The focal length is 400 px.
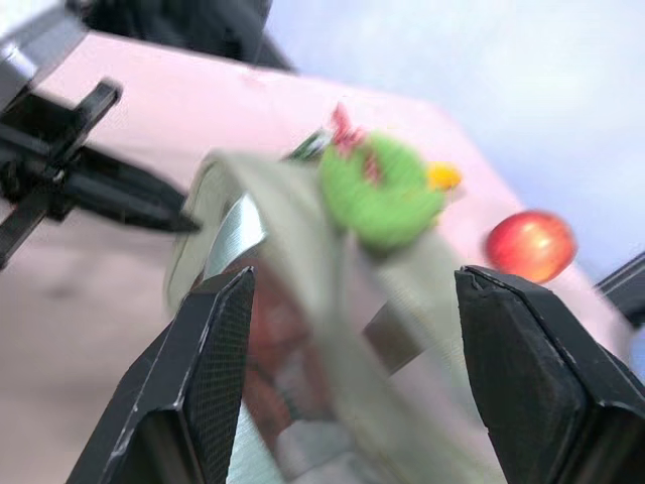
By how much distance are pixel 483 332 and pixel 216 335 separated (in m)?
0.055

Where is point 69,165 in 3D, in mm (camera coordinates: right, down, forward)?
(-118, -35, 188)

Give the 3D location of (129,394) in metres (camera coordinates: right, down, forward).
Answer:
(-0.029, 0.024, 0.061)

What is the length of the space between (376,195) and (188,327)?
11.6cm

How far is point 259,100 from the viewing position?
1.654ft

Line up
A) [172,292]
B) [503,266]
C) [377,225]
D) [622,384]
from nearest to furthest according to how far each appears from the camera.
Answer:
[622,384] → [377,225] → [172,292] → [503,266]

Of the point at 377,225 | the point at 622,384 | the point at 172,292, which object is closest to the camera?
the point at 622,384

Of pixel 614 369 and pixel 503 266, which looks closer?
pixel 614 369

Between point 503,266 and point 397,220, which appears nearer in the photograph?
point 397,220

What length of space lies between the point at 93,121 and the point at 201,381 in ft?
0.643

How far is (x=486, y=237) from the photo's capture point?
20.34 inches

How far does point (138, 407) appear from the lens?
0.192 feet

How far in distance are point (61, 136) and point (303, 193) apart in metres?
0.120

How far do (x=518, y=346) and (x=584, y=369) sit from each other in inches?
0.43

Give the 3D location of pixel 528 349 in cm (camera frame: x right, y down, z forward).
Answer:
(3.6, 1.8, 6.7)

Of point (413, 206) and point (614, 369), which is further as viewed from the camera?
point (413, 206)

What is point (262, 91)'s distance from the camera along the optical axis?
1.723 feet

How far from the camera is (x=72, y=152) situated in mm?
193

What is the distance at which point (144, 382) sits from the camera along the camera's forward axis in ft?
0.203

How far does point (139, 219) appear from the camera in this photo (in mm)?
202

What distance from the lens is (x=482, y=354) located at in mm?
86

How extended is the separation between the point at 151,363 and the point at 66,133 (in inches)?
6.83

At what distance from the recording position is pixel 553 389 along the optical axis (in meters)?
0.061
